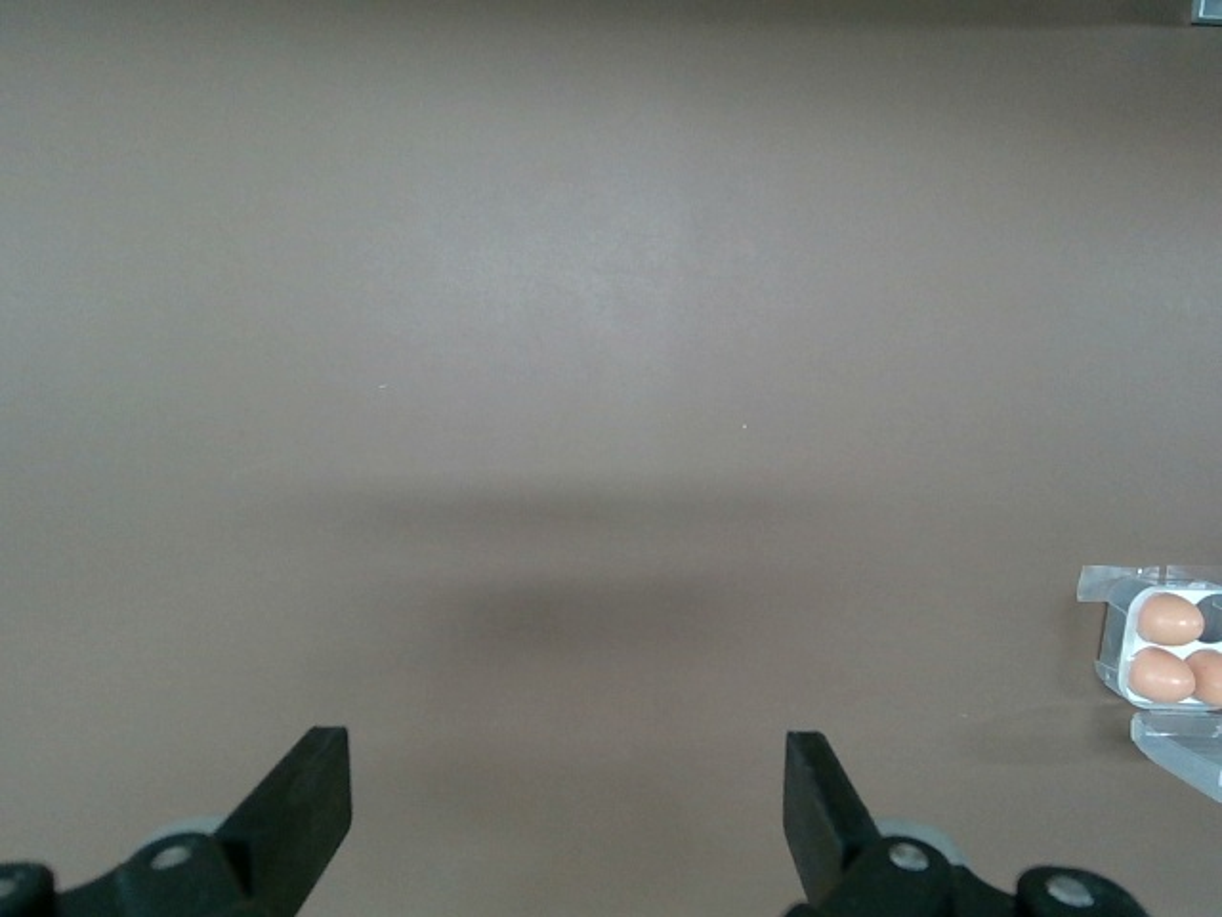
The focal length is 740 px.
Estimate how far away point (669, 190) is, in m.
0.544
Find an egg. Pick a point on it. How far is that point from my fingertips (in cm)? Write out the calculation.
Where the fingertips would meet: at (570, 746), depth ≈ 16.4 cm
Egg: at (1159, 677), depth ≈ 56.8 cm
Ahead = object depth − fingertip depth = 56.8 − 16.4 = 40.4 cm
Right of the fingertips ≈ 43.1 cm
Down from the fingertips ≈ 10.1 cm
Total distance = √(ahead² + right² + down²) = √(40.4² + 43.1² + 10.1²) = 59.9 cm
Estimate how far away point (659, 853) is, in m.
0.614
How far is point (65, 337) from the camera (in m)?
0.534
